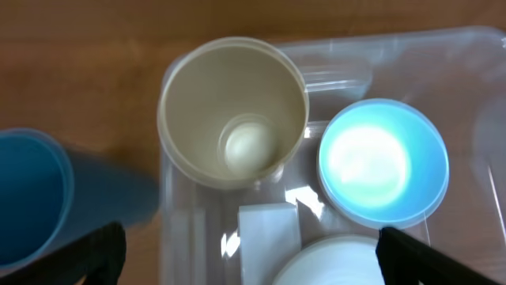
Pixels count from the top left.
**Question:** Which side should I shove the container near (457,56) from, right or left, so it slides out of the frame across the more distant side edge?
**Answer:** right

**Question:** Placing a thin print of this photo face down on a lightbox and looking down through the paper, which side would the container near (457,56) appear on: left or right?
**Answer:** left

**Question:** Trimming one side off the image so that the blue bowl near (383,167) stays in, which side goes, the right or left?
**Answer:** left

